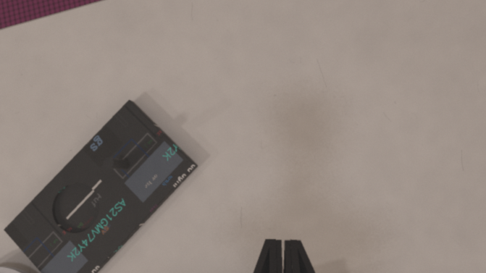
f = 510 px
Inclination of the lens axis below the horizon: 80 degrees
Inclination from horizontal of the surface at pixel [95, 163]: 0 degrees
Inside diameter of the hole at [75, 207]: 1.4 inches
